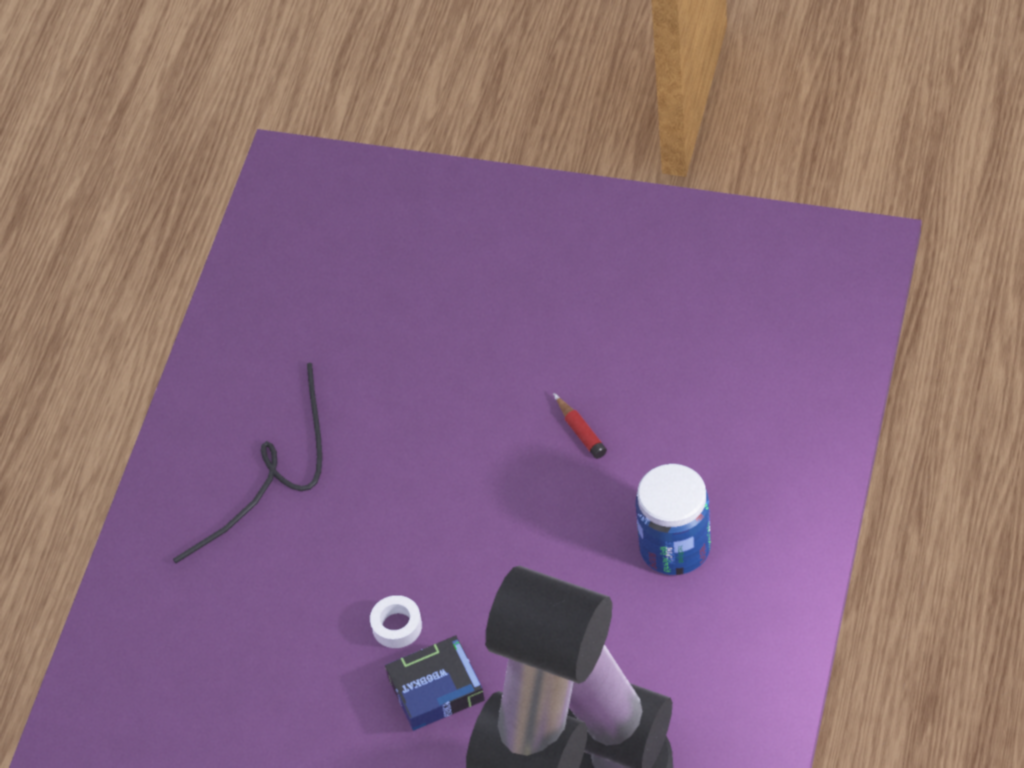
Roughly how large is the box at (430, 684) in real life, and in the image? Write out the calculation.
Physical span ≈ 8.0 cm
Endpoints: (398, 698), (471, 667)
Span in the image = √((471 - 398)² + (698 - 667)²) = 79 px
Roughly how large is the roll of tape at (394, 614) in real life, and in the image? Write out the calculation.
Physical span ≈ 5.4 cm
Endpoints: (390, 597), (402, 646)
Span in the image = √((402 - 390)² + (646 - 597)²) = 50 px
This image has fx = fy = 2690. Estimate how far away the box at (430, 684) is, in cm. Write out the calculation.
Depth = focal length · physical span / span in the image = 2690 · 8.0 / 79 = 272.4 cm
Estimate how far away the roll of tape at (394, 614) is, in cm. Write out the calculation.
Depth = focal length · physical span / span in the image = 2690 · 5.4 / 50 = 290.5 cm
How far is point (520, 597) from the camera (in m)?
2.24
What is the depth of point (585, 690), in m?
2.37
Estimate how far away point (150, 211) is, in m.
4.31
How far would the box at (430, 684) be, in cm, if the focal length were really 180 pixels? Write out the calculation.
Depth = focal length · physical span / span in the image = 180 · 8.0 / 79 = 18.2 cm
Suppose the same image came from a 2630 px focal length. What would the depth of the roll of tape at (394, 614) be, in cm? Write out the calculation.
Depth = focal length · physical span / span in the image = 2630 · 5.4 / 50 = 284.0 cm
